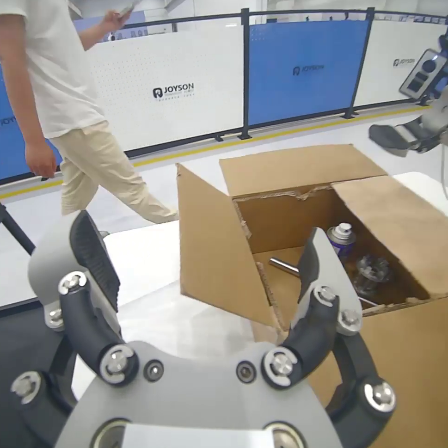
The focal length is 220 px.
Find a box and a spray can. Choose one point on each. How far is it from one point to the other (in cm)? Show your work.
Box: pixel (282, 193), depth ≈ 39.1 cm
Spray can: pixel (342, 237), depth ≈ 36.2 cm
Offset in the image plane ≈ 11.7 cm
Depth offset = 39.1 - 36.2 = 2.9 cm
Straight-line distance = √(offset in the image plane² + depth offset²) = √(11.7² + 2.9²) = 12.1 cm
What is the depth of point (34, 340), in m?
0.584
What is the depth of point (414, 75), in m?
0.291
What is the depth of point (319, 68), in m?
2.210
